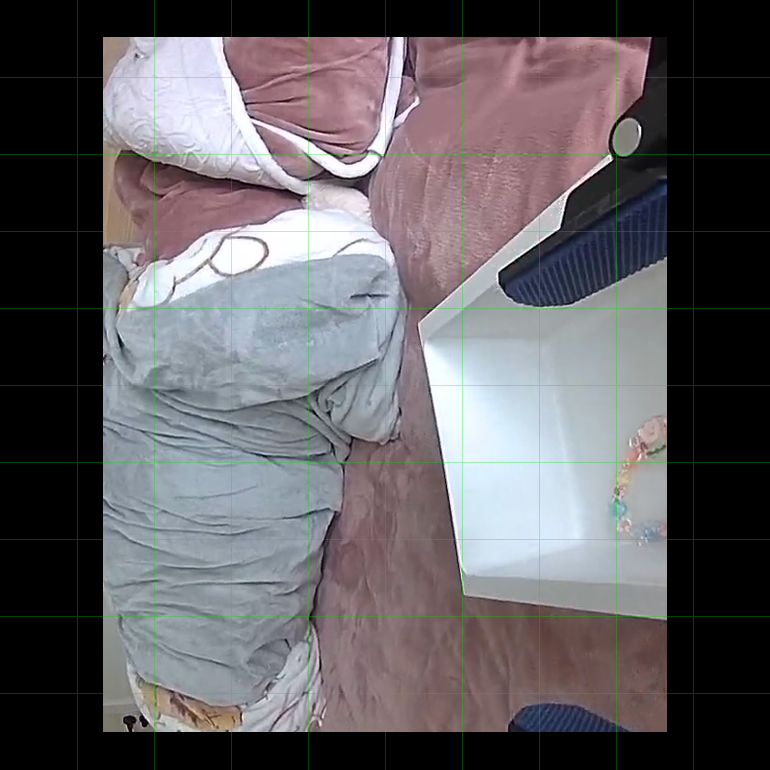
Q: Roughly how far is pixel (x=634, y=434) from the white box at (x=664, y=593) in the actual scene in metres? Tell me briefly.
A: 0.159 metres or so.
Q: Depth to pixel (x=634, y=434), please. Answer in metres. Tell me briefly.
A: The camera is 0.334 metres from pixel (x=634, y=434).
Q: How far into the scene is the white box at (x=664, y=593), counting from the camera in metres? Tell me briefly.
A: Maybe 0.190 metres.
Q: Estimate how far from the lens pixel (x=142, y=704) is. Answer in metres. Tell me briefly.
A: 0.958 metres, roughly.
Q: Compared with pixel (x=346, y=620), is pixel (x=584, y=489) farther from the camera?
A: No
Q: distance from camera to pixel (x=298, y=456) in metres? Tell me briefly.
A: That's 0.831 metres.
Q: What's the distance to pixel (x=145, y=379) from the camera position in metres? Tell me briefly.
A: About 0.699 metres from the camera.
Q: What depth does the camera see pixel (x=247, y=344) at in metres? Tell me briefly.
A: Maybe 0.610 metres.
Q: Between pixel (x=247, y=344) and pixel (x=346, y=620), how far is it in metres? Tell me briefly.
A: Looks like 0.498 metres.
